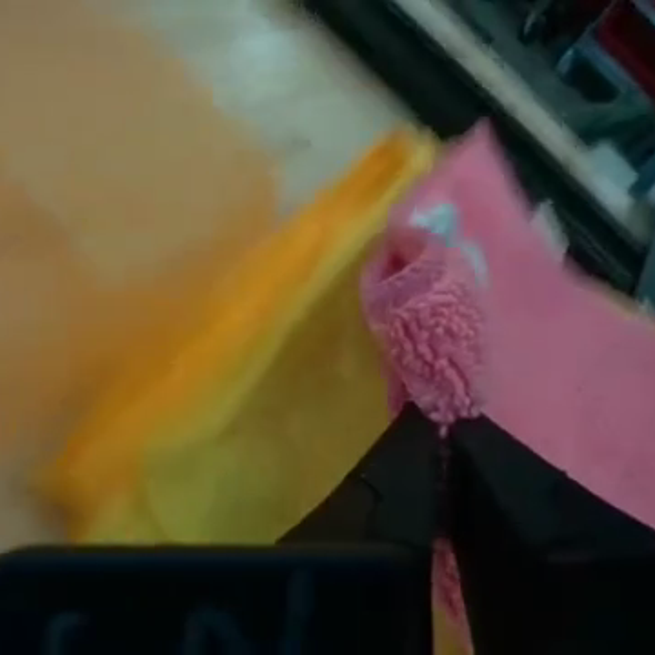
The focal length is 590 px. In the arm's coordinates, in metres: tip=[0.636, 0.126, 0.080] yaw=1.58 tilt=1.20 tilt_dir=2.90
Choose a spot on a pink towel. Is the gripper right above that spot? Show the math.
Pink towel: pixel (515, 342)
Going straight down, the gripper lands at: (279, 571)
Error right in the picture ≈ 0.049 m
Error up in the picture ≈ 0.067 m
Picture right, in the arm's axes = (cos(yaw), sin(yaw)) = (cos(1.58), sin(1.58)) = (-0.009, 1.000)
Picture up, in the arm's axes = (-sin(yaw), cos(yaw)) = (-1.000, -0.009)
Move = error right × picture right + error up × picture up = 0.049 × (-0.009, 1.000) + 0.067 × (-1.000, -0.009) = (-0.067, 0.048) m
New position = tip + move = (0.636, 0.126) + (-0.067, 0.048) = (0.569, 0.174) m
Distance to move = √((-0.067)² + 0.048²) = 0.082 m
Lined up (within 0.02 m)? 0.082 ≥ 0.02, so no
